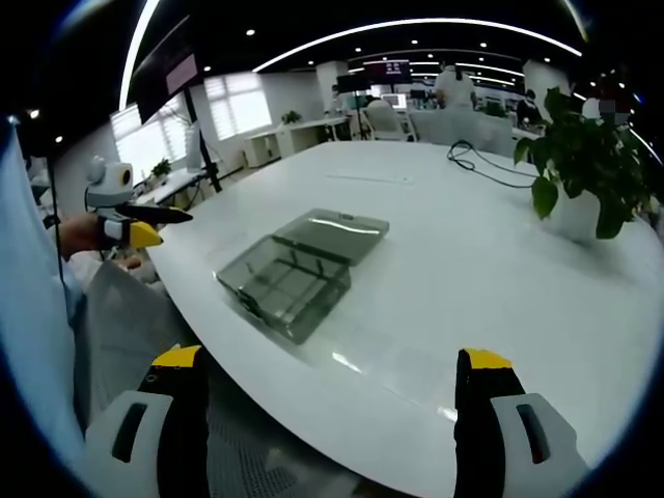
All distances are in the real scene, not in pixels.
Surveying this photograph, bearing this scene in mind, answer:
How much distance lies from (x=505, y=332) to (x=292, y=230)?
0.365 metres

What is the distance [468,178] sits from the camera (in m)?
0.531

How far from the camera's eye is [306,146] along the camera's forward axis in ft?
12.010

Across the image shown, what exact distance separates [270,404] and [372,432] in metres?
0.106

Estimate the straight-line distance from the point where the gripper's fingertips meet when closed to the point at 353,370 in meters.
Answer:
0.096

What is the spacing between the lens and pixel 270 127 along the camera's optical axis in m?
4.553

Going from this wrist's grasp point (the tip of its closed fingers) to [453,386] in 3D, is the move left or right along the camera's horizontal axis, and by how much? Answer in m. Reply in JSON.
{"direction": "right", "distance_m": 0.113}

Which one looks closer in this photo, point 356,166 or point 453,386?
point 453,386

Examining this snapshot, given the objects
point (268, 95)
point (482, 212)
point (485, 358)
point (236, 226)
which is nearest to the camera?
point (485, 358)

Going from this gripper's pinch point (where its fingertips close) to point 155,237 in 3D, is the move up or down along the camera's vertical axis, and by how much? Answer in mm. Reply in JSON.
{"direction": "up", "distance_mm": 81}

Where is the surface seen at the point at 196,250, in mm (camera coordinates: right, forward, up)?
(-332, 461, 9)

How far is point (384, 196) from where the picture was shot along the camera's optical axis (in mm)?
502

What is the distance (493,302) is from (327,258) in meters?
0.232

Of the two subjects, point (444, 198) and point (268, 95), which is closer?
point (444, 198)

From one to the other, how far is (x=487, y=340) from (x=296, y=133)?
3.989m

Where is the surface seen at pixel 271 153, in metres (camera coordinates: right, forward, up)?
(-1.340, 4.272, 2.190)

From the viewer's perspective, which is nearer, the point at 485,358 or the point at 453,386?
the point at 485,358

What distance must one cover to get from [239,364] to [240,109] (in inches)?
211.68

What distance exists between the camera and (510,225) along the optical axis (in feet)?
1.093

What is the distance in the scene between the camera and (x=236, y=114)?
386.0 centimetres

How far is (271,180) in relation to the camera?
2.584 ft

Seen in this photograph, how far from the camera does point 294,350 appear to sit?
0.231 metres

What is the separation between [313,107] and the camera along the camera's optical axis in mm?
5147

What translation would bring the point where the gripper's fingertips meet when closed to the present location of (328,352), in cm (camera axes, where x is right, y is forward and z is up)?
(-0.9, 9.8, -4.5)

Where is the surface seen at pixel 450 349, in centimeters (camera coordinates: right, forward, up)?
(12.5, 19.4, -10.1)

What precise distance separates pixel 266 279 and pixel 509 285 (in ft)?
1.207

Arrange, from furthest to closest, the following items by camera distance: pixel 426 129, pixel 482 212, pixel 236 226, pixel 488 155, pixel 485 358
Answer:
pixel 426 129 > pixel 488 155 > pixel 236 226 > pixel 482 212 > pixel 485 358
